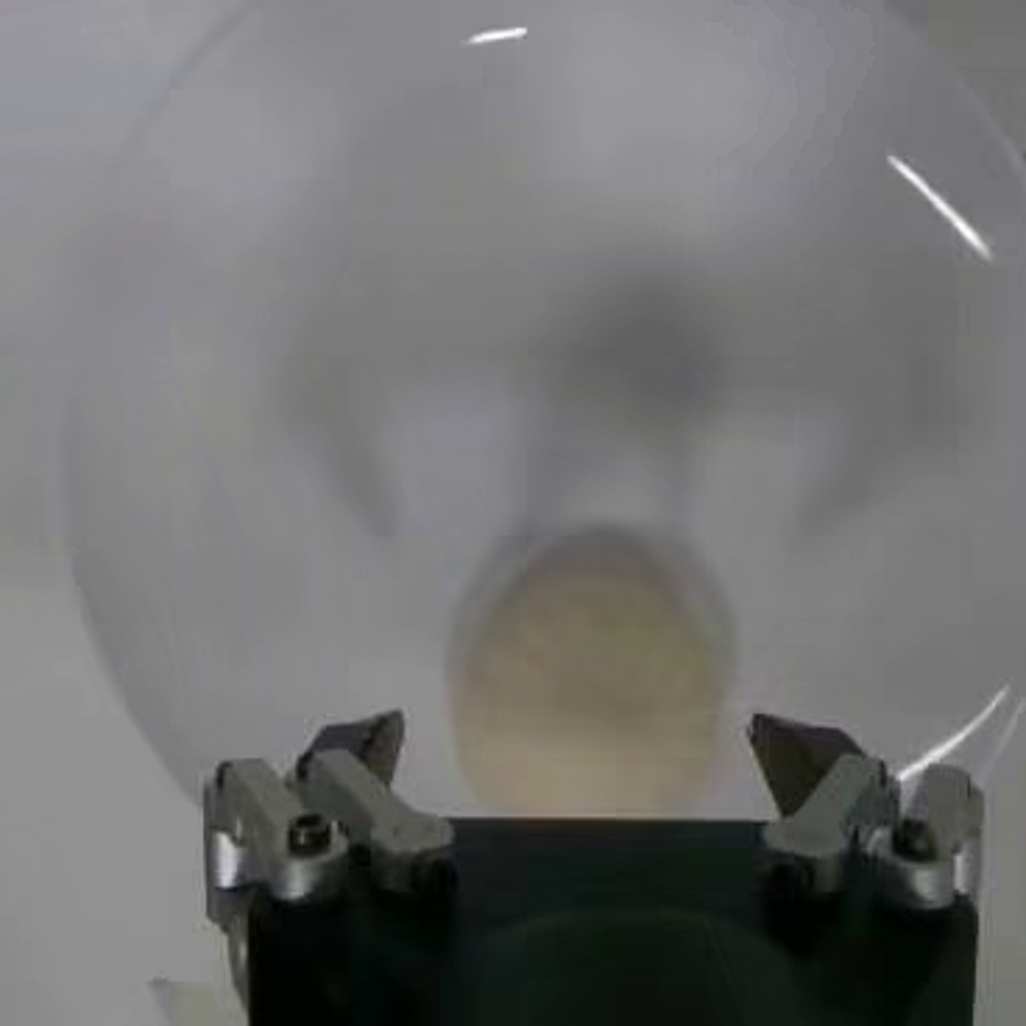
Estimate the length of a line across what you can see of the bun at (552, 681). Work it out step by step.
True size ≈ 8.3 cm
Opposite edges: (455, 681), (717, 681)
Apparent size = 717 − 455 = 262 px
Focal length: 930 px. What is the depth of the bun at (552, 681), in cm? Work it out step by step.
Distance = focal length × true size ÷ apparent size = 930 × 8.3 ÷ 262 = 29.5 cm
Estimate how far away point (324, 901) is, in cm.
14.2
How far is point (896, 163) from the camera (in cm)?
29.1
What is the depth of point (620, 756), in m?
0.289
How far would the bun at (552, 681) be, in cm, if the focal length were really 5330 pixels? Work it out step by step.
Distance = focal length × true size ÷ apparent size = 5330 × 8.3 ÷ 262 = 168.9 cm
